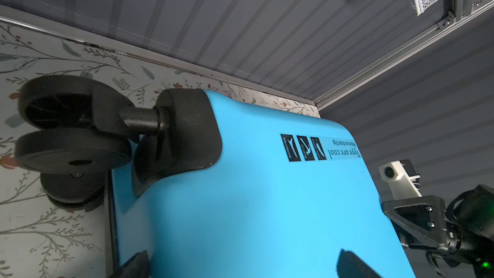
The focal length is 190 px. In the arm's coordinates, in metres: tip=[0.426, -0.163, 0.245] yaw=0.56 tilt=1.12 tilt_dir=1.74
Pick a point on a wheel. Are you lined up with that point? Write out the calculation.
Wheel: pixel (61, 149)
Going straight down, the gripper lands at: (225, 265)
Gap right in the picture: about -0.083 m
Gap up in the picture: about 0.045 m
Picture right, in the arm's axes = (cos(yaw), sin(yaw)) = (cos(0.56), sin(0.56)) = (0.847, 0.531)
Picture up, in the arm's axes = (-sin(yaw), cos(yaw)) = (-0.531, 0.847)
Move = gap right * picture right + gap up * picture up = -0.083 * (0.847, 0.531) + 0.045 * (-0.531, 0.847) = (-0.094, -0.006) m
Goal = tip + move = (0.426, -0.163) + (-0.094, -0.006) = (0.332, -0.169) m
Length of the move = sqrt((-0.094)^2 + (-0.006)^2) = 0.094 m
Lined up (within 0.02 m)? 0.094 >= 0.02, so no
